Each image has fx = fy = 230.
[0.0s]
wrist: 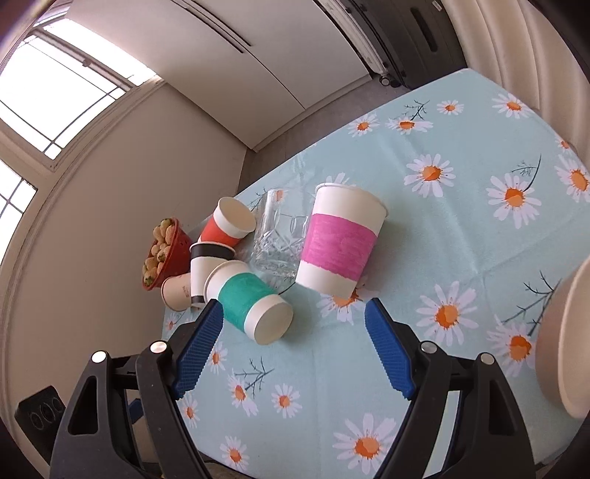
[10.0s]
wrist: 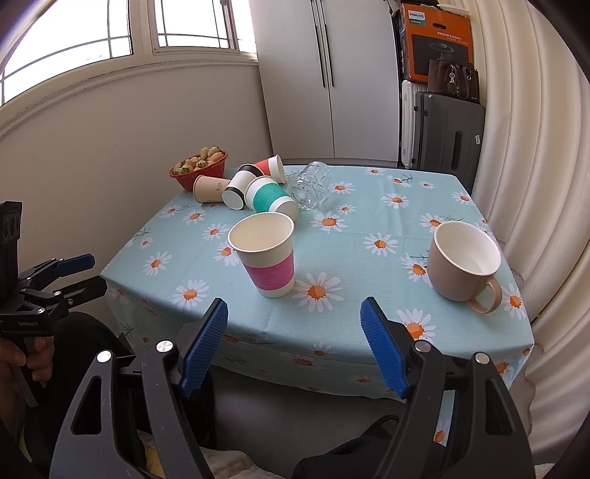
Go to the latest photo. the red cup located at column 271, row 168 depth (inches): 20.1
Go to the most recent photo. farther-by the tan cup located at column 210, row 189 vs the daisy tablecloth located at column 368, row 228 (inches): 4.5
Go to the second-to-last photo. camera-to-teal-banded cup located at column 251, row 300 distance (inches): 8.8
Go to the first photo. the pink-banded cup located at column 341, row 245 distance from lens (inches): 7.2
